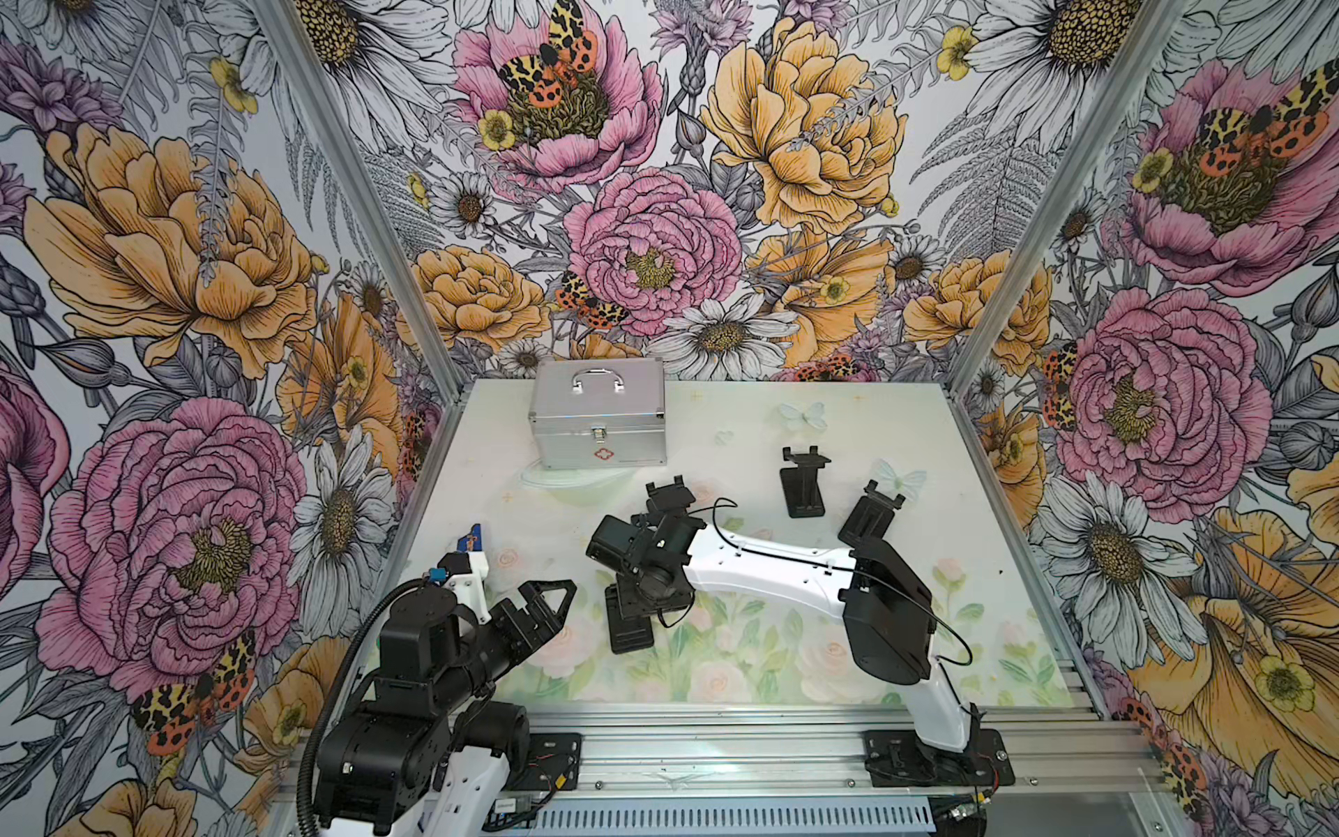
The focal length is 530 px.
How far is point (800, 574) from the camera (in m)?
0.53
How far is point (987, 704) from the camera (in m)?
0.81
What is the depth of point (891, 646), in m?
0.48
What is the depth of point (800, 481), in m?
0.99
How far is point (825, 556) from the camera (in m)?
0.53
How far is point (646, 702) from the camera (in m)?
0.81
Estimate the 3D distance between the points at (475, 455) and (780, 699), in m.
0.76
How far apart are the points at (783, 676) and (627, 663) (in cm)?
24.8
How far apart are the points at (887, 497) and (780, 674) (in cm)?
37.5
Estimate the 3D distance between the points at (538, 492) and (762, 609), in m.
0.49
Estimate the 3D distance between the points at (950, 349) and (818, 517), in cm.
53.4
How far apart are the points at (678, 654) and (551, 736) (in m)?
0.22
